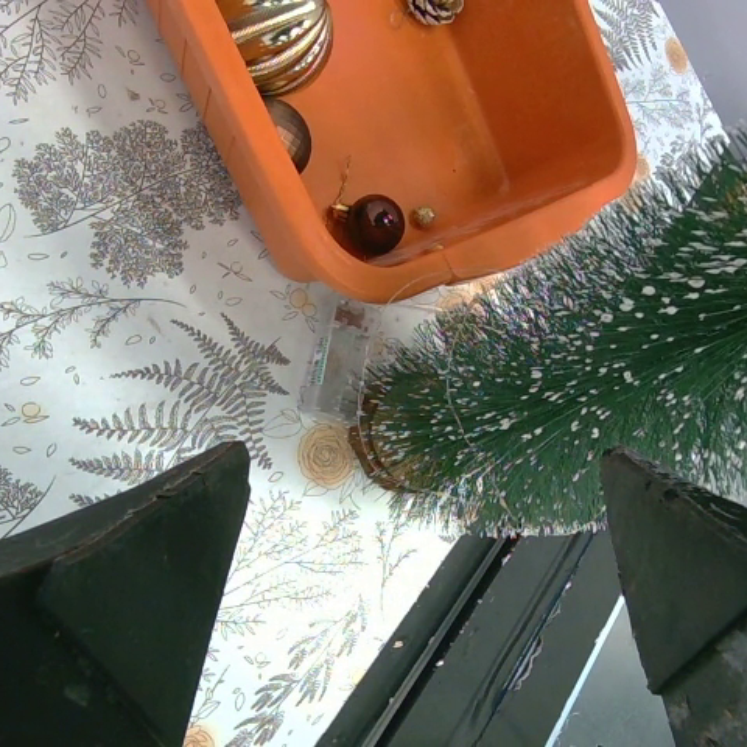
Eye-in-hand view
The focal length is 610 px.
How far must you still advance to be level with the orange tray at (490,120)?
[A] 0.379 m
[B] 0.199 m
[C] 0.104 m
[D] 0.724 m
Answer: [A] 0.379 m
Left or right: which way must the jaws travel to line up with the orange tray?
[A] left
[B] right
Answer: [B] right
